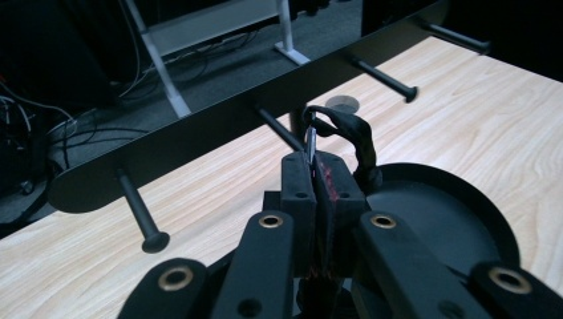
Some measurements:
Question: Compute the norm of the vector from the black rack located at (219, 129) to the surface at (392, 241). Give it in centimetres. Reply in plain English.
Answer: Roughly 9.5cm.

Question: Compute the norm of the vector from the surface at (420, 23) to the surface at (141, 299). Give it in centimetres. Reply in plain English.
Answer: Roughly 20.5cm.

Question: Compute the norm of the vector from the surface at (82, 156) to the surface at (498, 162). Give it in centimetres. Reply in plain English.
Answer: Roughly 156.6cm.

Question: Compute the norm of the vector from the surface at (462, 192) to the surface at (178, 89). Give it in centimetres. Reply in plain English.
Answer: Roughly 159.5cm.

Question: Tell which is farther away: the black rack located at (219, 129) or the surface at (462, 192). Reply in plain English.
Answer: The surface at (462, 192) is farther.

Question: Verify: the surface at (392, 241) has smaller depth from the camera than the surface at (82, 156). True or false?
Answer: true

